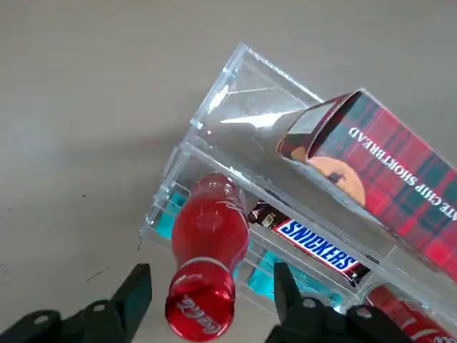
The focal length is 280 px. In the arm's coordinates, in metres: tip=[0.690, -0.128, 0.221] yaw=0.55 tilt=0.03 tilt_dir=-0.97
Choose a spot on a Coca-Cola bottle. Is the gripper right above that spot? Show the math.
Coca-Cola bottle: pixel (206, 254)
Going straight down, the gripper lands at: (214, 269)
Gap right in the image ≈ -0.002 m
Gap up in the image ≈ 0.020 m
Image right, in the arm's axes = (cos(yaw), sin(yaw)) = (cos(0.55), sin(0.55)) = (0.853, 0.523)
Image up, in the arm's axes = (-sin(yaw), cos(yaw)) = (-0.523, 0.853)
Move = gap right * image right + gap up * image up = -0.002 * (0.853, 0.523) + 0.020 * (-0.523, 0.853) = (-0.012, 0.016) m
Goal = tip + move = (0.690, -0.128) + (-0.012, 0.016) = (0.678, -0.112) m
Length of the move = sqrt((-0.012)^2 + 0.016^2) = 0.02000 m
Lined up (within 0.02 m)? 0.02000 >= 0.02, so no
